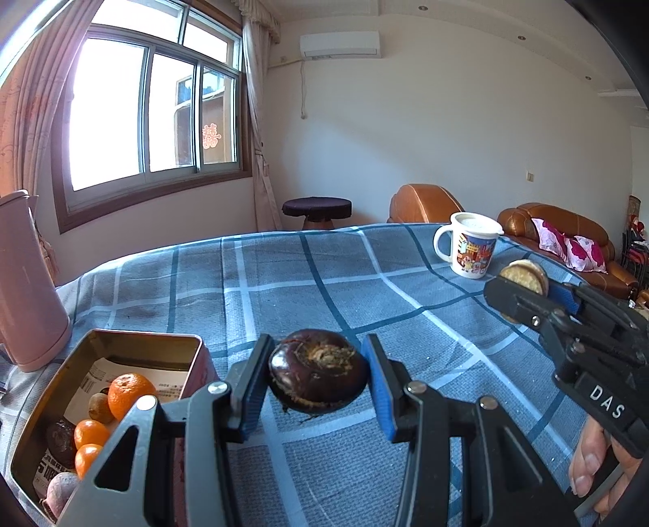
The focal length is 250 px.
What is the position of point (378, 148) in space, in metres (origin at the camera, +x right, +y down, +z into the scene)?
(0.583, -1.234, 2.094)

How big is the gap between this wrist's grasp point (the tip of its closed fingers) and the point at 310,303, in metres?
0.180

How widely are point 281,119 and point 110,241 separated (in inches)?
79.82

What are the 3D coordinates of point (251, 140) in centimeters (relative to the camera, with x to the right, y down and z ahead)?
(-61.5, -128.2, 201.7)

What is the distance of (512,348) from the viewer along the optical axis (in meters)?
0.213

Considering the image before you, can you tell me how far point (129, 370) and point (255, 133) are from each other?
91.08 inches

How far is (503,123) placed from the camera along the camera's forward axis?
160.7cm

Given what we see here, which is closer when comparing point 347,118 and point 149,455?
point 149,455

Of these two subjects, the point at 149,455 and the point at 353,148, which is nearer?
the point at 149,455

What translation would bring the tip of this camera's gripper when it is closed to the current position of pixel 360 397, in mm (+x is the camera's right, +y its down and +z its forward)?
(36, 64, 55)

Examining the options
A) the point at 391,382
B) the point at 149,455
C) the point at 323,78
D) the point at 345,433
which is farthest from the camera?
the point at 323,78

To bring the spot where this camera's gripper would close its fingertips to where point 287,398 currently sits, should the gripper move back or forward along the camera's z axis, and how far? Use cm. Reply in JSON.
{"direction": "back", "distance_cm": 4.5}

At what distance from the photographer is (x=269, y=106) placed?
6.849 ft

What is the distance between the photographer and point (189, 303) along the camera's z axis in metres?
0.290

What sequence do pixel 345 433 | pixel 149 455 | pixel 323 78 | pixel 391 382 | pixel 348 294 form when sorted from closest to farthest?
pixel 149 455 < pixel 391 382 < pixel 345 433 < pixel 348 294 < pixel 323 78

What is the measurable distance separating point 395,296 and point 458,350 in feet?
0.411

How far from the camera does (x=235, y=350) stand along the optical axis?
23.1 cm

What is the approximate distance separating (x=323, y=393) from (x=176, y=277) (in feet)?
1.020

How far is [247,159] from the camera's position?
2061 mm

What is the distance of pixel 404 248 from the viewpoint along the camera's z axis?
1.371ft

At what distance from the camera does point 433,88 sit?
5.490 ft

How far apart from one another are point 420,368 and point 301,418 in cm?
11.9

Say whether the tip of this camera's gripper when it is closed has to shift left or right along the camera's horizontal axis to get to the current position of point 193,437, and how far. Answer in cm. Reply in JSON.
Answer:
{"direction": "left", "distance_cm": 3.4}

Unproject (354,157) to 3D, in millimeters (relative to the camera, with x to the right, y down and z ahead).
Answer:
(358, -1166, 2185)

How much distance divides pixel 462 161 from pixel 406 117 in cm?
69.3

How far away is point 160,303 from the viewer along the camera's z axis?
28.6 cm
